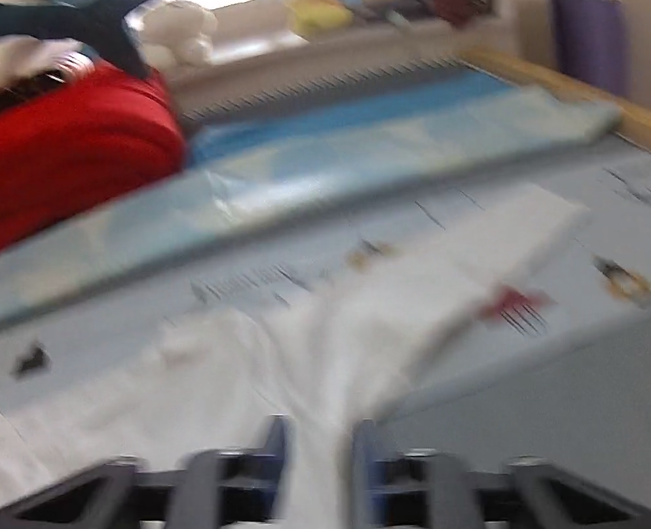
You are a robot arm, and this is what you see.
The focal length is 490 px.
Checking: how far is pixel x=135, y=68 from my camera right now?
94.4 centimetres
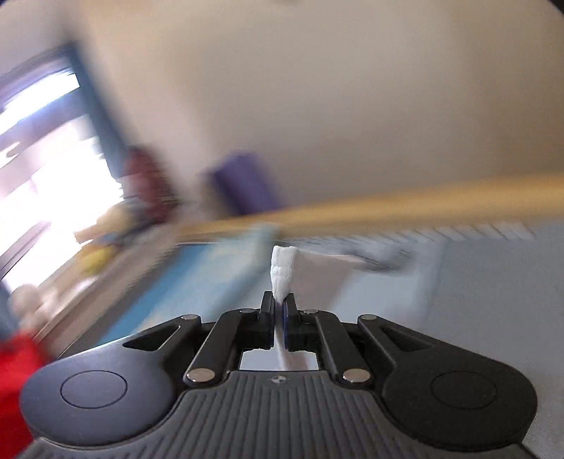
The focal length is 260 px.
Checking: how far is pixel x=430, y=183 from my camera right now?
71.7 centimetres
